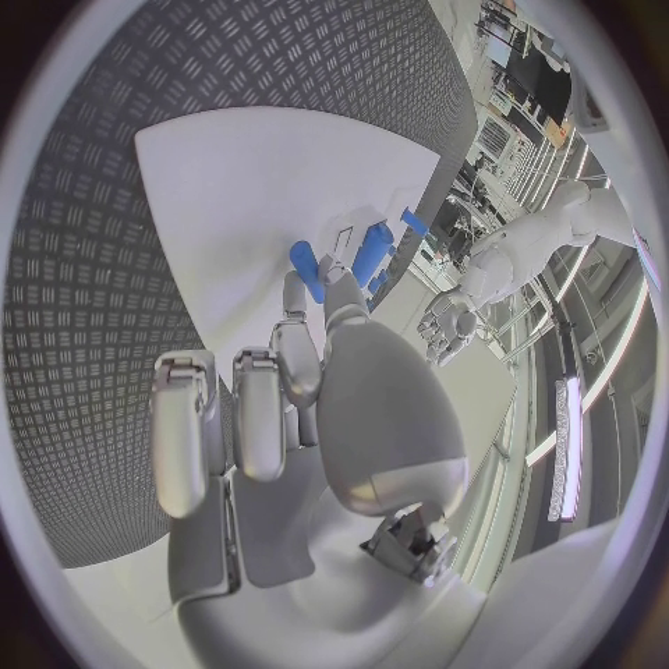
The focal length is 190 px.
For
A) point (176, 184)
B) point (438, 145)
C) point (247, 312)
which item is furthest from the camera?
point (438, 145)

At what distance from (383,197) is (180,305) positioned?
20.1 centimetres

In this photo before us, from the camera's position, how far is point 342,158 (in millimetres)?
105

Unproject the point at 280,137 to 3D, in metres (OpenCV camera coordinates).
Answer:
(-0.022, -0.074, 0.069)

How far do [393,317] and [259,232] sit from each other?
46.03 inches

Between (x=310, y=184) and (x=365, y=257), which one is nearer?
(x=310, y=184)

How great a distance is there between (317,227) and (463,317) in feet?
1.150

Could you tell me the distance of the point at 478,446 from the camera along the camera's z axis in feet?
3.016

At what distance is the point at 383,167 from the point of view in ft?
0.478

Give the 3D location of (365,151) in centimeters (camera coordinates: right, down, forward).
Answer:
(2.9, -11.1, 11.5)

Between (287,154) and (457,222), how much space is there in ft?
6.354

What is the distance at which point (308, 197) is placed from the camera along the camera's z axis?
10.7cm

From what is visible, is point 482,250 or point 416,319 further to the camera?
point 416,319

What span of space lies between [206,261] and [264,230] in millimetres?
35

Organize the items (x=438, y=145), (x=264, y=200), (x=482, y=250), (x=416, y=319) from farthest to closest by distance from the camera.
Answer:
1. (x=416, y=319)
2. (x=482, y=250)
3. (x=438, y=145)
4. (x=264, y=200)

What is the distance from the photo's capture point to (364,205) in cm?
16.2

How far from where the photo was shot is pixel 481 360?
3.260 ft

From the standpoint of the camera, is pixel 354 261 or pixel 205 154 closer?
pixel 205 154

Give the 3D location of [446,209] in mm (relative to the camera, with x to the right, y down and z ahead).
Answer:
(1112, -931, 1410)

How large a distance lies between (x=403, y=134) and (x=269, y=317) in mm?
190

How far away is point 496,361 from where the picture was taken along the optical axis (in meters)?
0.981

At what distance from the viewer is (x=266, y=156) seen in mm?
71

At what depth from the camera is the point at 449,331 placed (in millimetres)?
345
